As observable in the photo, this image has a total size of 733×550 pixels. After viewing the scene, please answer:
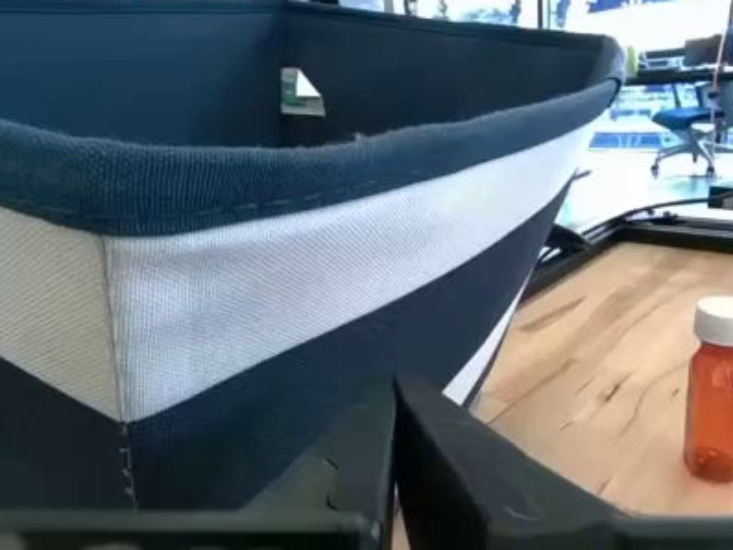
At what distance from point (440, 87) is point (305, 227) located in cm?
33.0

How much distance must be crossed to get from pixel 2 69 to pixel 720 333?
410 millimetres

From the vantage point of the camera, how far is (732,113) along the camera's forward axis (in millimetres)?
3440

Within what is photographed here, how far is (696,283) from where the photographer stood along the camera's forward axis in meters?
0.632

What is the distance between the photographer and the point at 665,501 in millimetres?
344

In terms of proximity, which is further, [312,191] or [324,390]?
[324,390]

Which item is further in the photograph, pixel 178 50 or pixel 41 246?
pixel 178 50

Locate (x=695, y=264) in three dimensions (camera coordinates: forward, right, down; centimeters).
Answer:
(68.3, 36.8, -1.1)

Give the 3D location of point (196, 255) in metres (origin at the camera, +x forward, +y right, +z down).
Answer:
(0.078, -0.022, -0.002)

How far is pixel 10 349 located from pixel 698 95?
4.137 metres

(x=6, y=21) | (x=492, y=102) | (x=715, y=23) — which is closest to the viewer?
(x=6, y=21)

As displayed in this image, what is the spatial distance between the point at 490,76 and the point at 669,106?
12.896 feet

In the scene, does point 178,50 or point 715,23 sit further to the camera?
point 715,23

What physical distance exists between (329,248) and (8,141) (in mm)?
46

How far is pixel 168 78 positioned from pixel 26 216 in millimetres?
352

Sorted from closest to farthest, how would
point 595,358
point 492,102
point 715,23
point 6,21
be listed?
point 6,21 → point 492,102 → point 595,358 → point 715,23

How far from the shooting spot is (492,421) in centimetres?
43.6

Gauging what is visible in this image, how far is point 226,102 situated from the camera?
0.430 metres

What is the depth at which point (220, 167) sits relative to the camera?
0.074 metres

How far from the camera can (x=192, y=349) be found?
8.5 cm

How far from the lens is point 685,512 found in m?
0.334

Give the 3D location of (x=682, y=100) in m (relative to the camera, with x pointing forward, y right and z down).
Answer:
(3.692, 1.894, -1.046)

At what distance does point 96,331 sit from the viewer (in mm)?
77
